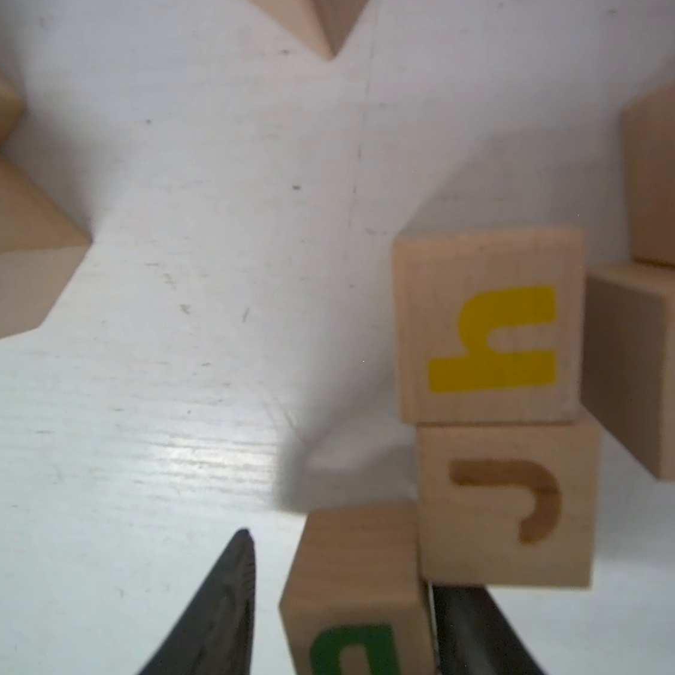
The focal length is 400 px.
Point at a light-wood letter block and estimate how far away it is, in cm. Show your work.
Pixel: (354, 602)
Endpoints: (280, 606), (427, 593)
Span in the image = √((427 - 280)² + (606 - 593)²) = 148 px
Physical span ≈ 2.8 cm
Distance = focal length · physical span / span in the image = 400 · 2.8 / 148 = 7.6 cm
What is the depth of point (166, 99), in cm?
9.2
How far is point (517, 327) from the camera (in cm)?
6.3
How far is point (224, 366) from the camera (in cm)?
10.4
